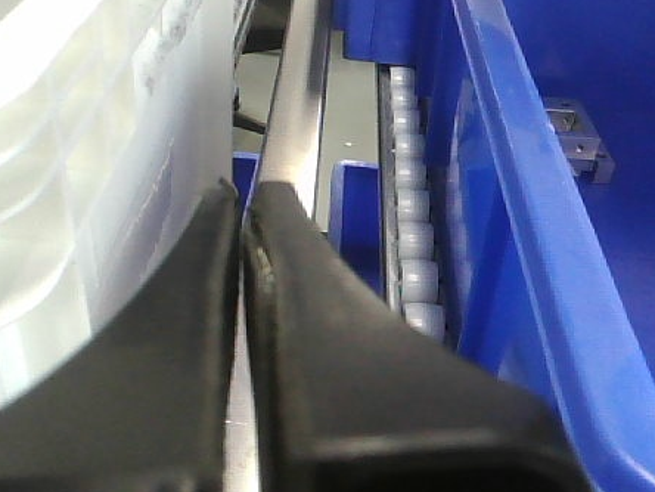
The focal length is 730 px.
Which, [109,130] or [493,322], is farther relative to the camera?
[493,322]

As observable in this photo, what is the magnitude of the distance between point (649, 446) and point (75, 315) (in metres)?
0.13

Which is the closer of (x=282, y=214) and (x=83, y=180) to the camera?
(x=282, y=214)

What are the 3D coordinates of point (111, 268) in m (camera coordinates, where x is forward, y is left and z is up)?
(0.218, 0.063, -0.006)

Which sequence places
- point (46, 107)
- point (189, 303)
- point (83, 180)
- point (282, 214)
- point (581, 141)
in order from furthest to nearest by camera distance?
point (581, 141) > point (83, 180) > point (46, 107) > point (282, 214) > point (189, 303)

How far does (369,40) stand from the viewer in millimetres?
598

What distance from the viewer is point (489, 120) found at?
0.782ft

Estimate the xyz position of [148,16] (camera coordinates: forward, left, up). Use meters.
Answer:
(0.220, 0.054, 0.070)

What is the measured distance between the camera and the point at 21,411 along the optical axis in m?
0.06

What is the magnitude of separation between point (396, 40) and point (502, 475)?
57.0cm

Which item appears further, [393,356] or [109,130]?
[109,130]

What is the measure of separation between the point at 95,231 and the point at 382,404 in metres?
0.15

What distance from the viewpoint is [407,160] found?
498 mm

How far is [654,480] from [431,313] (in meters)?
0.26

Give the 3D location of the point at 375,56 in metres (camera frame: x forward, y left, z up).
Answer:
(0.606, -0.040, 0.160)

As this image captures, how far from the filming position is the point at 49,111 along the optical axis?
0.15 meters

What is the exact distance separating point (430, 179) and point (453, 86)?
79mm

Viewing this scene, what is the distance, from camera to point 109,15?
18.0 centimetres

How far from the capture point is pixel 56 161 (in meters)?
0.16

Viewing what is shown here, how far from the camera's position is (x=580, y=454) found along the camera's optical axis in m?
0.15

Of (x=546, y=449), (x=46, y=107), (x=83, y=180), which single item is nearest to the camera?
(x=546, y=449)

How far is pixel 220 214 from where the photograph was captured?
0.365ft

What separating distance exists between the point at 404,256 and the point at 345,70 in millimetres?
226
